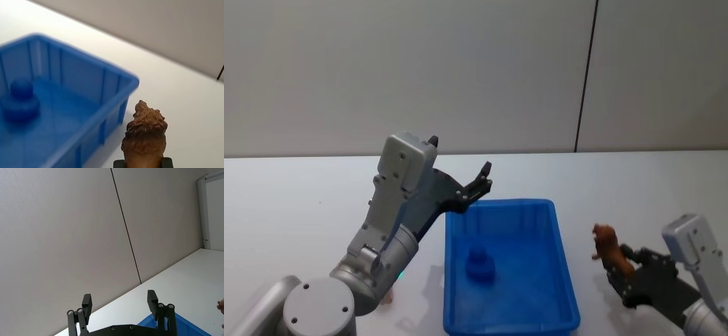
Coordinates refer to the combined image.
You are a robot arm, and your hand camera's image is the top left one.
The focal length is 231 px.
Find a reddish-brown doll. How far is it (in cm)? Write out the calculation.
Location: (144, 137)
Endpoints: (123, 155), (160, 160)
Span in the image = sqrt((160 - 123)**2 + (160 - 155)**2) = 37 px
True span ~ 2.6 cm
Depth = focal length * true span / span in the image = 231 * 2.6 / 37 = 16.2 cm
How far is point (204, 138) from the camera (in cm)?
34.5
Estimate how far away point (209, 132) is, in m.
0.357
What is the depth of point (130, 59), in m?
0.483
